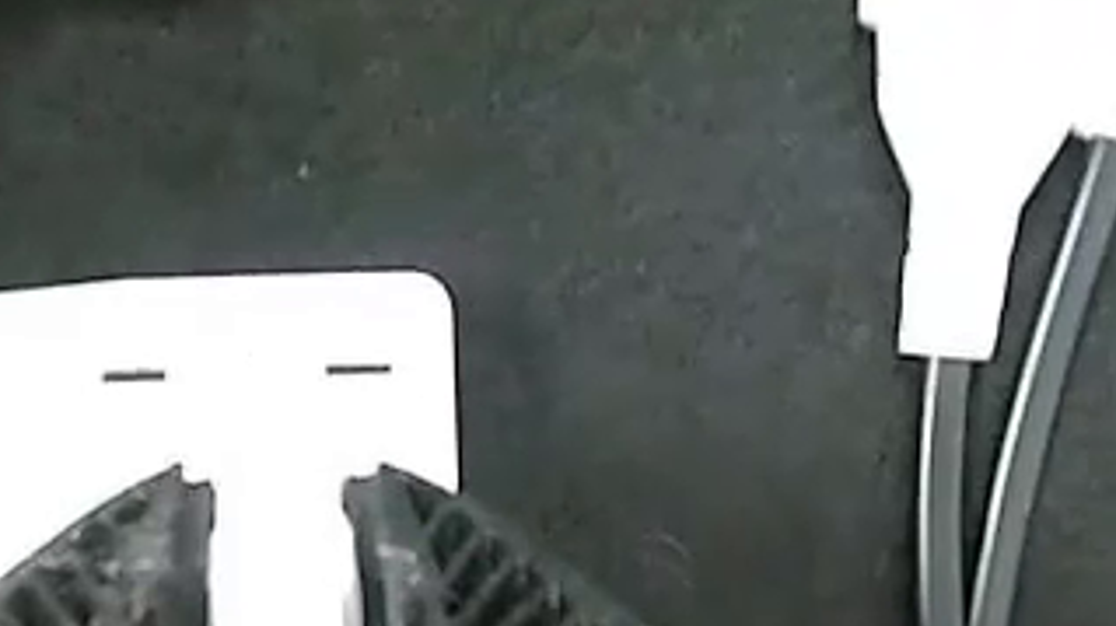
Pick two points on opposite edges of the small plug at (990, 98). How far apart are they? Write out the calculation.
Actual size: about 2.0 cm
Opposite edges: (875, 53), (1067, 128)
Size in the image = sqrt((1067 - 875)^2 + (128 - 53)^2) = 206 px
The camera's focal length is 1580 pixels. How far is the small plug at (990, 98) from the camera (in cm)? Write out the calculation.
Distance from the camera = focal length * actual size / size in the image = 1580 * 2.0 / 206 = 15.3 cm
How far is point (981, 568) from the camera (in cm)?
16.3
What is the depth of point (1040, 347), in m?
0.164
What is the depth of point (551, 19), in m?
0.169
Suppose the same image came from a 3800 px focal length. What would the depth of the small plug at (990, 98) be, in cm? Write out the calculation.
Distance from the camera = focal length * actual size / size in the image = 3800 * 2.0 / 206 = 36.9 cm
